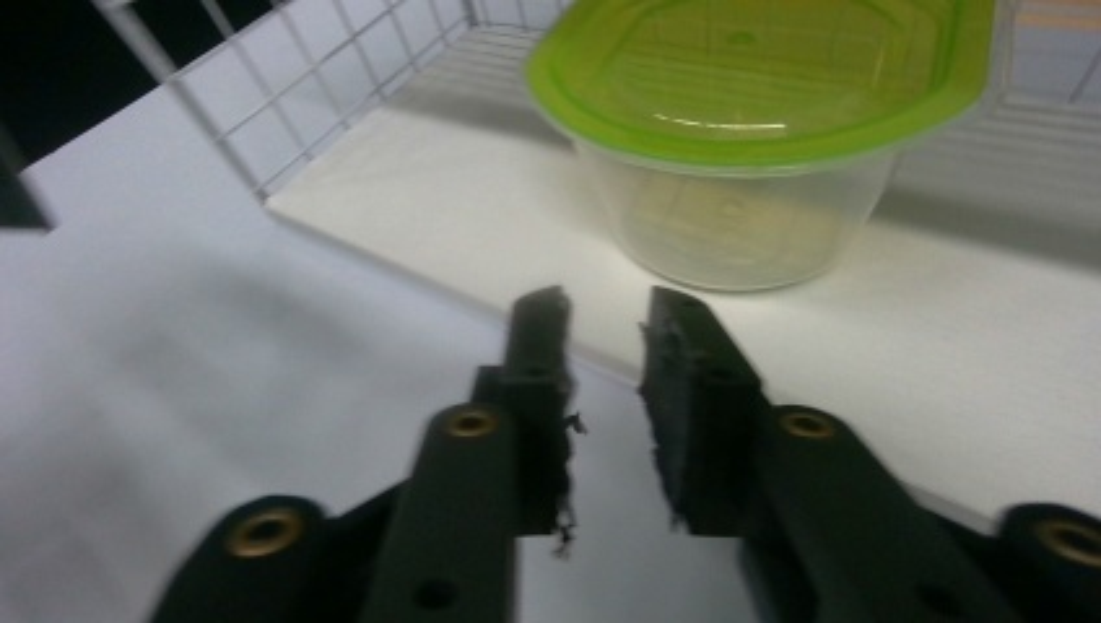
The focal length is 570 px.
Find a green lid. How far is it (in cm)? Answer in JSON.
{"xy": [697, 84], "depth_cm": 13.4}
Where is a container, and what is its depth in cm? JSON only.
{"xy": [738, 107], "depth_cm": 12.5}
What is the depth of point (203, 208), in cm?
27.3
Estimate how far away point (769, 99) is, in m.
0.125
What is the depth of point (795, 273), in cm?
15.8
